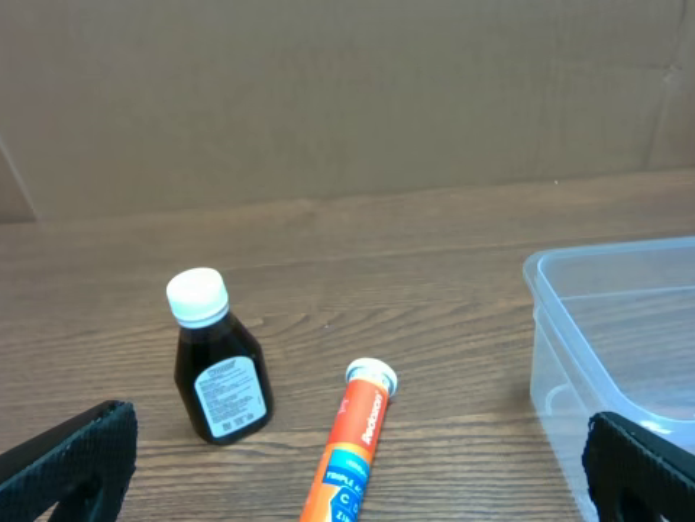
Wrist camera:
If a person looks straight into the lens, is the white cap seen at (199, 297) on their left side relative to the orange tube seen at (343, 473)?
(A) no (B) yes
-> A
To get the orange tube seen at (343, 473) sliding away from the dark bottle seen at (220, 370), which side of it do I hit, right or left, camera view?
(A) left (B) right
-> A
